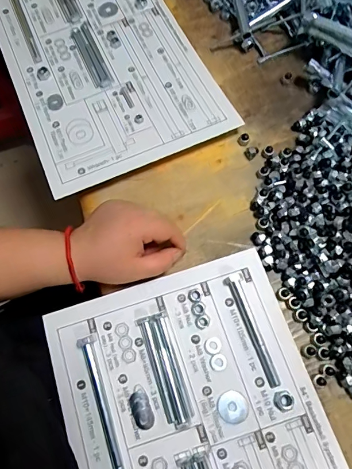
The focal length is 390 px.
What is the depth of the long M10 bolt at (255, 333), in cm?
39.9
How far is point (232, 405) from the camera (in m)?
0.374
